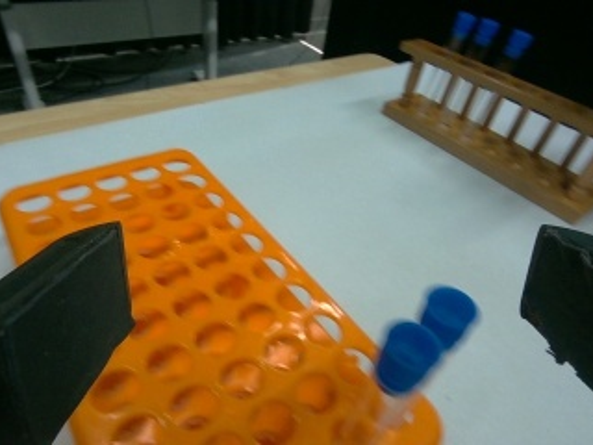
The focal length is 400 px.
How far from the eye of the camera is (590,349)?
0.235 ft

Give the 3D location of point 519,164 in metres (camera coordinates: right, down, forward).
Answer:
(0.228, -0.060, 0.415)

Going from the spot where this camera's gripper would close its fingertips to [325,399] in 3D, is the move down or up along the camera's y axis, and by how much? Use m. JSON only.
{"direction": "down", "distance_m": 0.067}

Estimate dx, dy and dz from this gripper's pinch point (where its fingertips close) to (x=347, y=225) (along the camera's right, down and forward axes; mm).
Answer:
(34, -5, 214)

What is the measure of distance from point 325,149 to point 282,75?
9.57 inches

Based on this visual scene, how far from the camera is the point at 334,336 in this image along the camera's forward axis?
0.654ft

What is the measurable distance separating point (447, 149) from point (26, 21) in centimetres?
157.6

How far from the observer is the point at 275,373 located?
0.172m

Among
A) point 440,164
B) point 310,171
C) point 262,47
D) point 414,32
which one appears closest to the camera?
point 310,171

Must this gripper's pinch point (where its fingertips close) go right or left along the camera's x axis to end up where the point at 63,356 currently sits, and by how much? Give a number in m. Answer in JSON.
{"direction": "left", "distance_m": 0.045}

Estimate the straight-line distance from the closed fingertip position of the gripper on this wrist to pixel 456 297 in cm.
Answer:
4.9

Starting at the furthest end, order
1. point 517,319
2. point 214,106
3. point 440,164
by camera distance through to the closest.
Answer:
point 214,106, point 440,164, point 517,319

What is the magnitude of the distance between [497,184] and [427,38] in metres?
0.935

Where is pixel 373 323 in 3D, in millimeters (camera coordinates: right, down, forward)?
(49, 64, 258)

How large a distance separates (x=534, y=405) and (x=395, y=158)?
0.255m

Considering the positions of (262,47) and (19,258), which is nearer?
(19,258)

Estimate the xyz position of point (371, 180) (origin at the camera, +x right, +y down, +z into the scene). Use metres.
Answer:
(0.070, -0.039, 0.381)

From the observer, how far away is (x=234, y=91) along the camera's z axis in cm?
53.8

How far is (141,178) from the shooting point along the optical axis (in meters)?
0.287

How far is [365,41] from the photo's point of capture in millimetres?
1383

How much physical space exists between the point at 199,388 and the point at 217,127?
310 millimetres

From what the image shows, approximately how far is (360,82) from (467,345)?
412 millimetres

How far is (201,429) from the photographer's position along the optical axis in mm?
151

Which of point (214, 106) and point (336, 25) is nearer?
point (214, 106)

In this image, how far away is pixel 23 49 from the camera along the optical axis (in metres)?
1.383

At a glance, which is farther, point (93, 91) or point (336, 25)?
point (93, 91)

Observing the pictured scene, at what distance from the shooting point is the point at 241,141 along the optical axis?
0.404 meters
